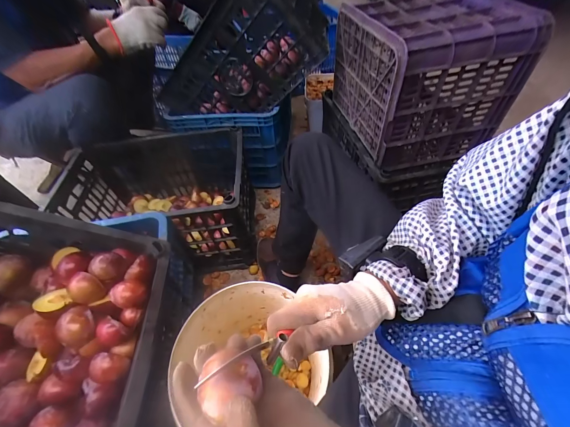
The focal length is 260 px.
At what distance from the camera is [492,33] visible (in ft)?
1.64

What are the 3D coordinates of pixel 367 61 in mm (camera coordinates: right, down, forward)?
(197, -364, 625)

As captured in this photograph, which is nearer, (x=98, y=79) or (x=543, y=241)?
(x=543, y=241)

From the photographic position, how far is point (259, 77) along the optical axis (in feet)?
2.48

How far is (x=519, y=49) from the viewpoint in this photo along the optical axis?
0.51 m

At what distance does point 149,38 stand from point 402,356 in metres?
0.87

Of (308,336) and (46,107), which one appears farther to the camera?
(46,107)

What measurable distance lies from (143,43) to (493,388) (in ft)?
3.04

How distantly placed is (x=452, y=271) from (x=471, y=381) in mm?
101

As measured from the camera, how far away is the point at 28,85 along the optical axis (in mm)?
653

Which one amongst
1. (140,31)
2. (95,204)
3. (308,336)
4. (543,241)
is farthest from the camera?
(95,204)

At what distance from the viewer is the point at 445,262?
0.934ft

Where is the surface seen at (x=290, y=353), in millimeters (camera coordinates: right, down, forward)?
(5, 126, 235)

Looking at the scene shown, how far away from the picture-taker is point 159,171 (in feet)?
2.88

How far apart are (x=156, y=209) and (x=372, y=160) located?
0.68m

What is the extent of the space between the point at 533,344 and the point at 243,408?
0.20m

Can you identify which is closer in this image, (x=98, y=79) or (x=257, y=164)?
(x=98, y=79)

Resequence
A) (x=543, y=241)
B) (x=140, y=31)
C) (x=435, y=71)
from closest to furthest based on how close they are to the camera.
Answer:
(x=543, y=241)
(x=435, y=71)
(x=140, y=31)

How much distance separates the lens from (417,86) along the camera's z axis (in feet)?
1.76

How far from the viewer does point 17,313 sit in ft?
1.36

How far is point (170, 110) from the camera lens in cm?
86.8

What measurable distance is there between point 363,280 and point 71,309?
0.40m

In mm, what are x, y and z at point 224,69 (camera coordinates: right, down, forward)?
(-171, -410, 744)
